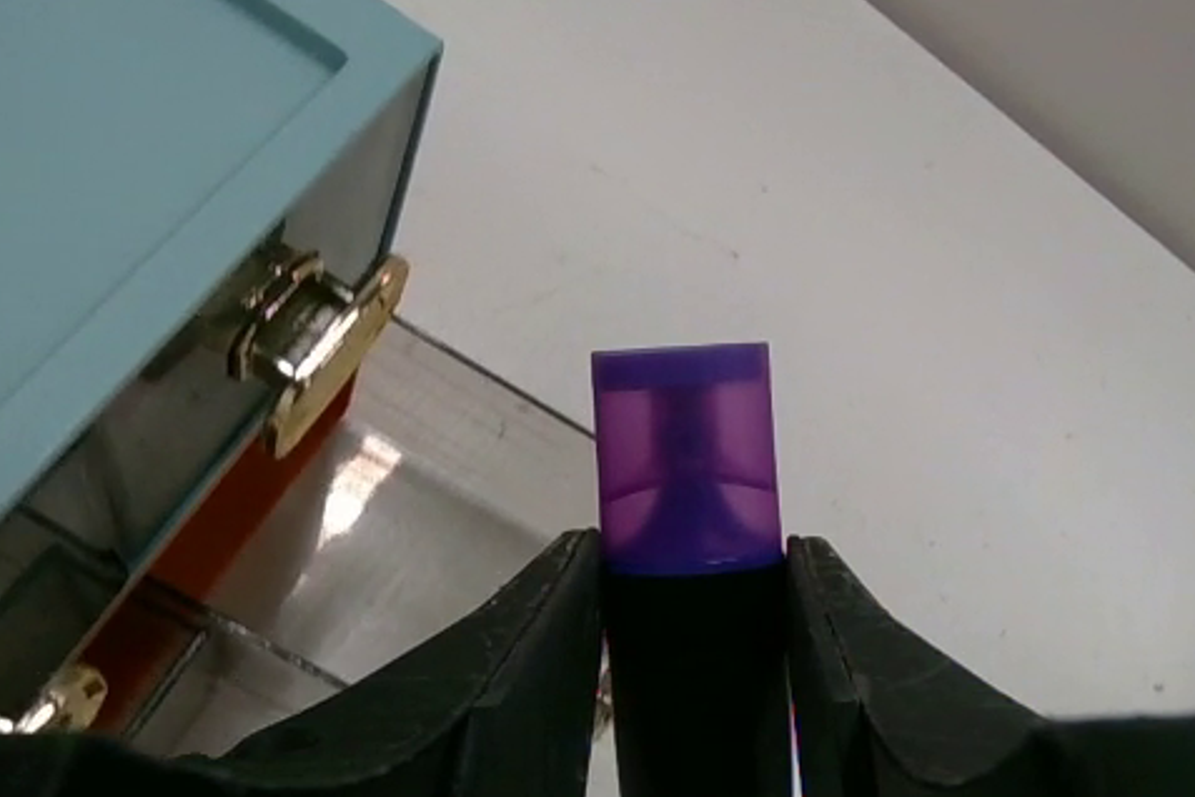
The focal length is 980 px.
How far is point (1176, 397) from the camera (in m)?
0.441
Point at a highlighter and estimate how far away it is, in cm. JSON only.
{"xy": [690, 527], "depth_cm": 13.5}
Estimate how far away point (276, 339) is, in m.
0.155
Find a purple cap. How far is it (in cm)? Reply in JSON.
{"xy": [680, 414], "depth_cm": 13.6}
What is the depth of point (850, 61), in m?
0.432
